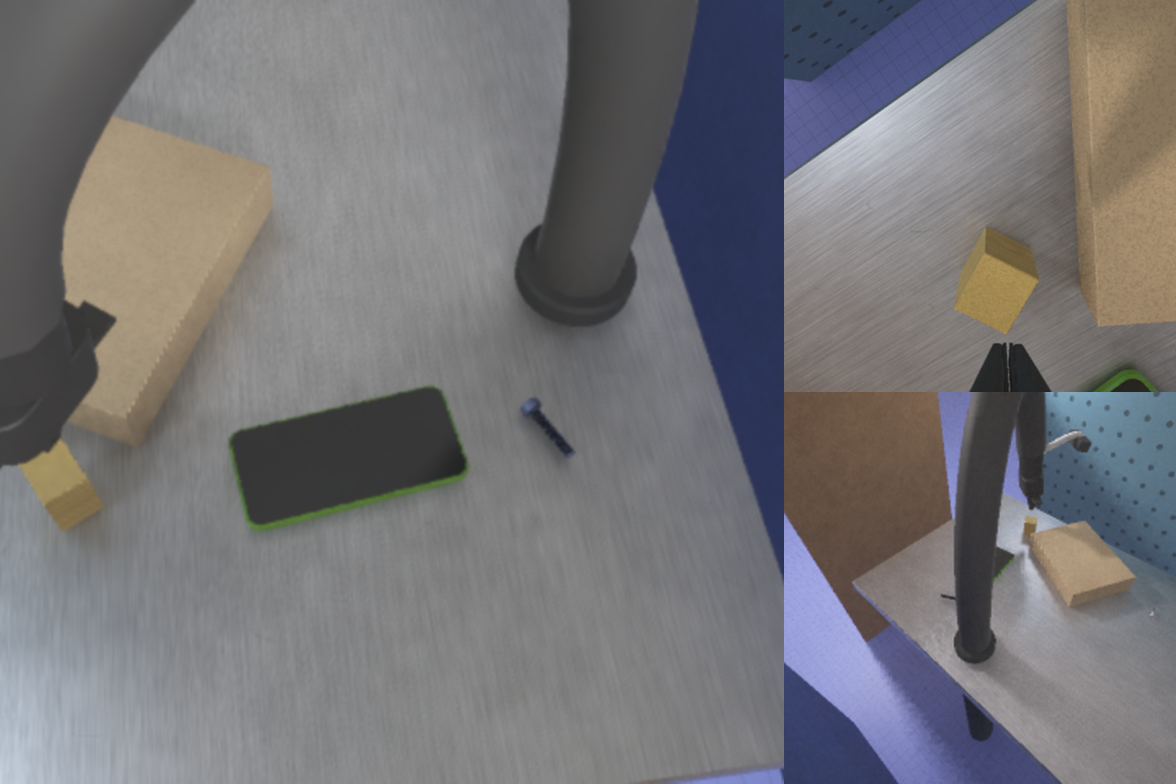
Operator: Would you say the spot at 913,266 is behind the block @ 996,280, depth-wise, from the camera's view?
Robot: Yes
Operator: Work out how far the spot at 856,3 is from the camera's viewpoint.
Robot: Approximately 64.5cm
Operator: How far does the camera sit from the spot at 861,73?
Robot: Approximately 85.0cm
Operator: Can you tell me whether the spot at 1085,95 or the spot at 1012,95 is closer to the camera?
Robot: The spot at 1085,95
